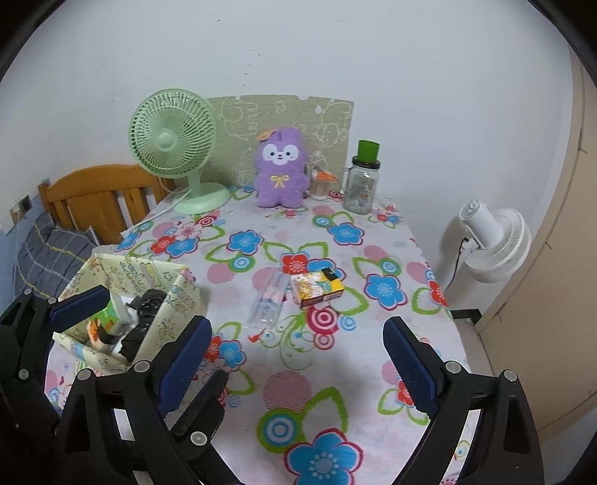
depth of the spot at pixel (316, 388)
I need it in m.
Around 0.247 meters.
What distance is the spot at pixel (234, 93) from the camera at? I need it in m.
Around 0.508 meters.
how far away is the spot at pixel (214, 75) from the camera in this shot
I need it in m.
Around 0.466 meters.
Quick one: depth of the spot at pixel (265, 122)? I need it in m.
Around 0.566 meters.
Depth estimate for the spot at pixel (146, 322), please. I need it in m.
Around 0.225 meters.
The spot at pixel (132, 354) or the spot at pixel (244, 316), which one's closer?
The spot at pixel (132, 354).
